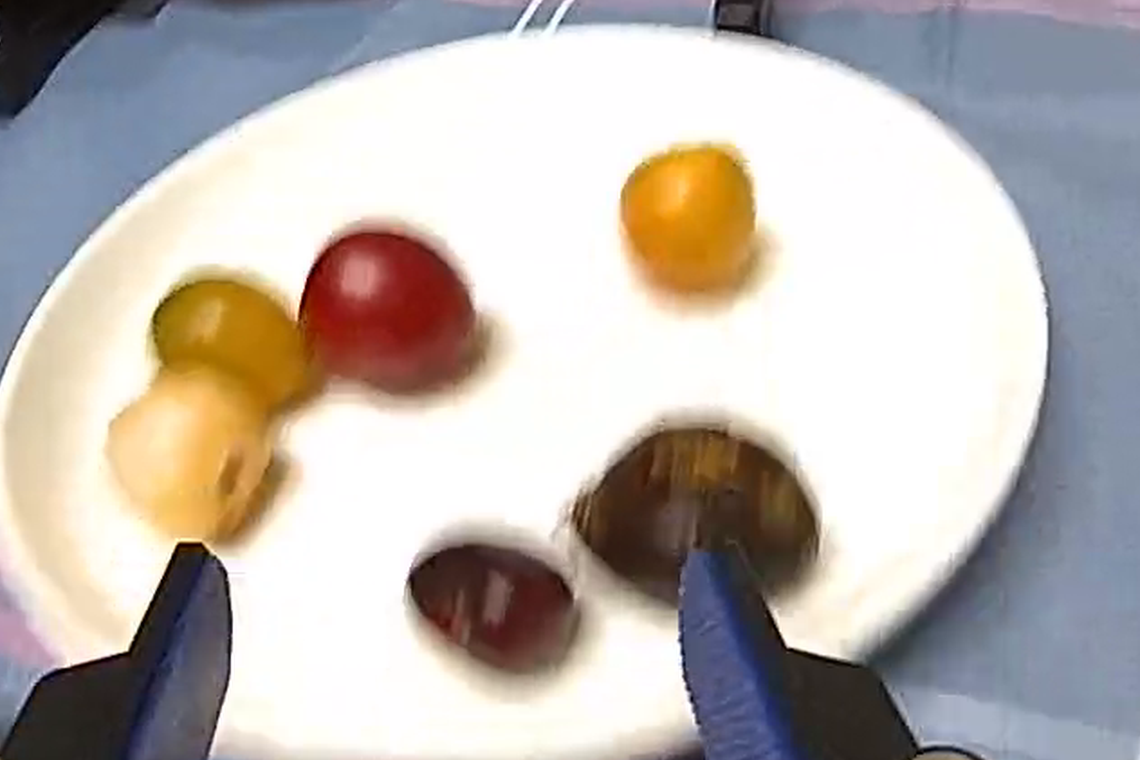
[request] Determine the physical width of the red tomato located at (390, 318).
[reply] 4.3 centimeters.
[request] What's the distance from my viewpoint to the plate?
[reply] 25.0 centimeters.
